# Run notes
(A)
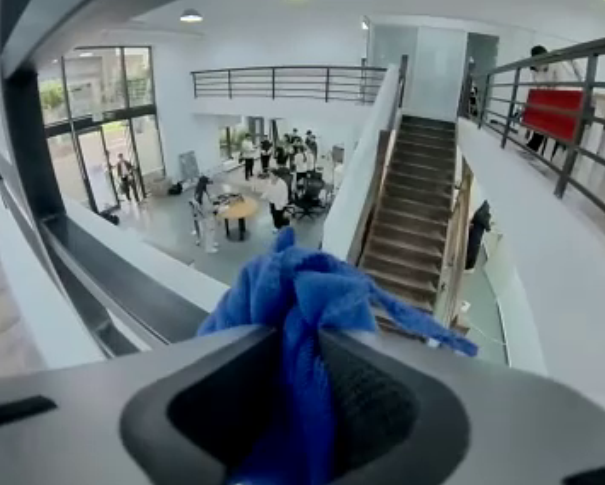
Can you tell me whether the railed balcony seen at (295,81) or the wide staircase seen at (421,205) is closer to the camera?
the wide staircase
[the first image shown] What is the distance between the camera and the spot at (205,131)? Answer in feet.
approximately 27.1 feet
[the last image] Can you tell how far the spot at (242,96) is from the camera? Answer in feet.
approximately 21.3 feet
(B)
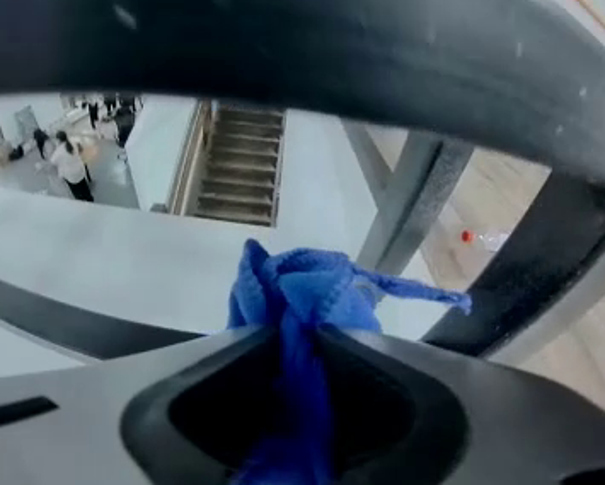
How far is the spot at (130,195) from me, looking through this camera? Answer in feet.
approximately 15.0 feet
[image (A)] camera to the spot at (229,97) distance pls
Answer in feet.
approximately 21.9 feet
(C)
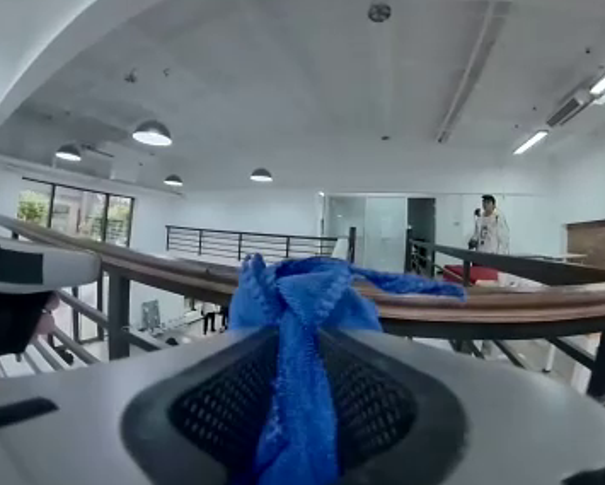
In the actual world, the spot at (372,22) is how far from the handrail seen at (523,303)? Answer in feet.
approximately 11.3 feet
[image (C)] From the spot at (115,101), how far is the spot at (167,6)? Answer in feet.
approximately 10.1 feet
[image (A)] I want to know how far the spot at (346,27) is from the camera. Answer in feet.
approximately 16.0 feet
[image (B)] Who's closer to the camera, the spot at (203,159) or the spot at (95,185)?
the spot at (203,159)
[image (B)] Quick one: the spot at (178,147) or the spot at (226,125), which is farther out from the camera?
the spot at (226,125)
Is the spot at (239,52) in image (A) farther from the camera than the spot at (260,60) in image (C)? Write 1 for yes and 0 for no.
1
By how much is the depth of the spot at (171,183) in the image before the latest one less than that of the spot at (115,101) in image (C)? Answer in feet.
3.6 feet
